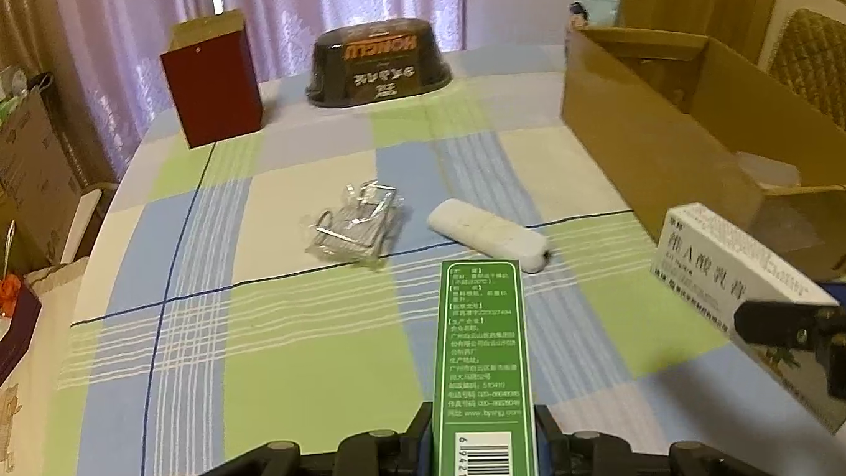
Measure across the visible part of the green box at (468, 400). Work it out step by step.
Physical span ≈ 2.9 cm
Endpoints: (433, 400), (532, 400)
Span in pixels = 532 − 433 = 99 px
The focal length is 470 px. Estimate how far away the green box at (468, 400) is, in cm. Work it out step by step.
Depth = focal length × physical span / span in pixels = 470 × 2.9 / 99 = 13.8 cm
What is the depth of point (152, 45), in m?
1.033
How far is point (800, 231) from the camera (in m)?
0.301
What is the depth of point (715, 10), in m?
0.752
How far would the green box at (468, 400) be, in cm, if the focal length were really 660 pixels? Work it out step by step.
Depth = focal length × physical span / span in pixels = 660 × 2.9 / 99 = 19.3 cm
